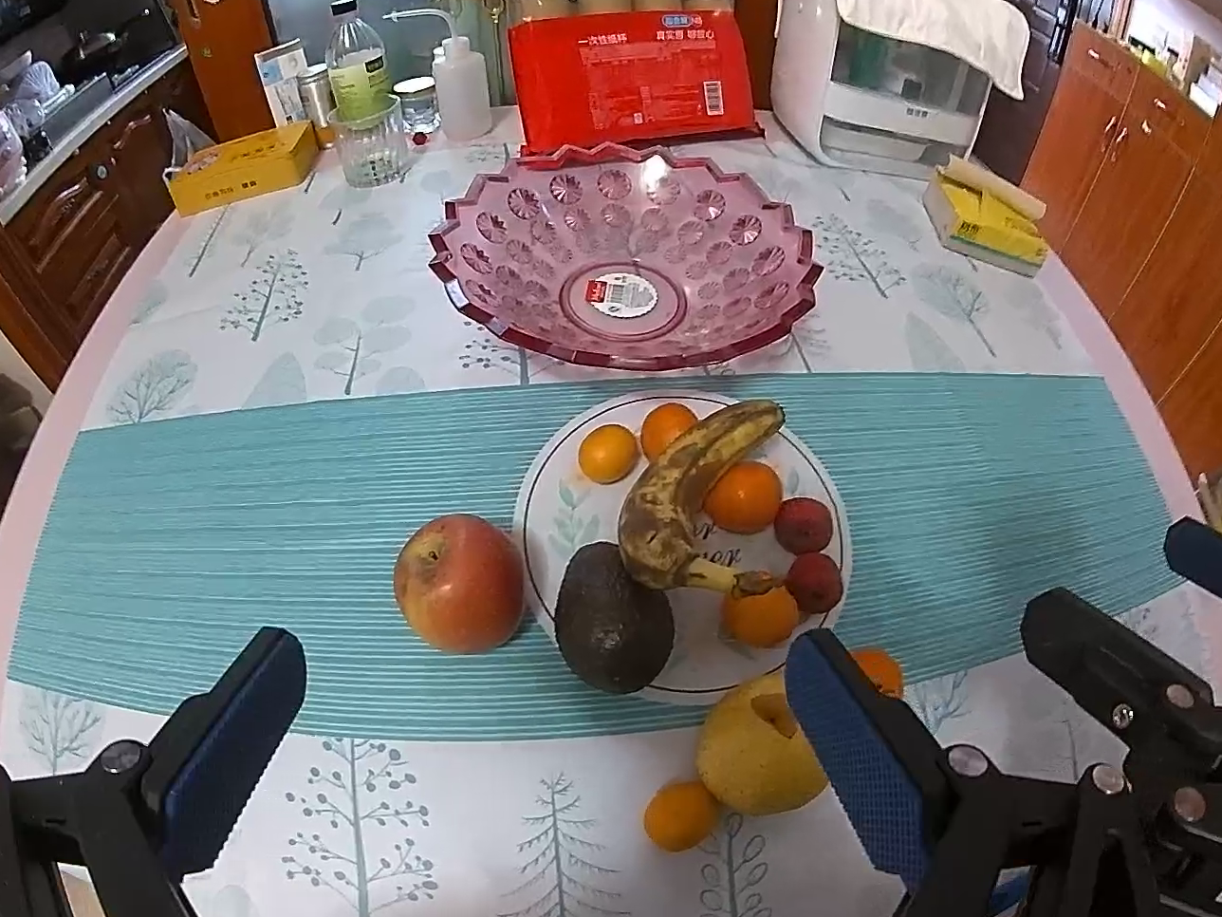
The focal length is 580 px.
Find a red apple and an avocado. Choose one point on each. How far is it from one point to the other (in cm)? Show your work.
Red apple: at (455, 570), depth ~ 26.6 cm
Avocado: at (614, 625), depth ~ 25.1 cm
Difference across the image ~ 7.5 cm
Depth difference = 26.6 - 25.1 = 1.5 cm
Total distance = sqrt(difference across the image**2 + depth difference**2) = sqrt(7.5**2 + 1.5**2) = 7.6 cm
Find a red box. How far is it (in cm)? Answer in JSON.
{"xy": [635, 77], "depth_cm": 51.1}
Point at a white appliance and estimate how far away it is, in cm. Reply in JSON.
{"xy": [861, 98], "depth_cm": 46.8}
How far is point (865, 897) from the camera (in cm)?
20.6
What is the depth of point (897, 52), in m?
0.42
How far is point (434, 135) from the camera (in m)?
0.63
